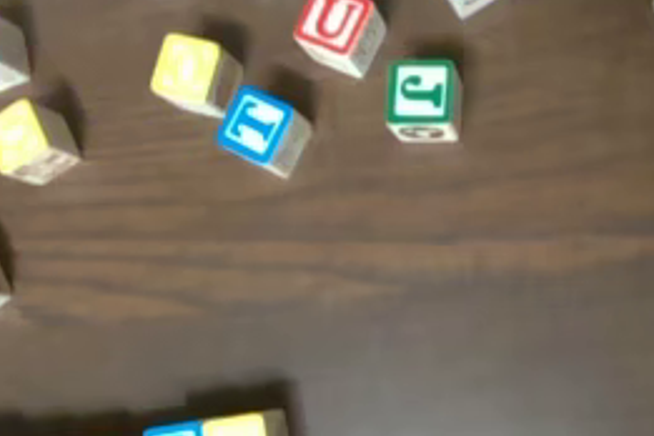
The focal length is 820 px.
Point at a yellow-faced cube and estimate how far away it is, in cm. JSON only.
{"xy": [31, 144], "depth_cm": 40.7}
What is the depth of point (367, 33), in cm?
38.4
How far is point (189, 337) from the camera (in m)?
0.414
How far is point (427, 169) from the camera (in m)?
0.396
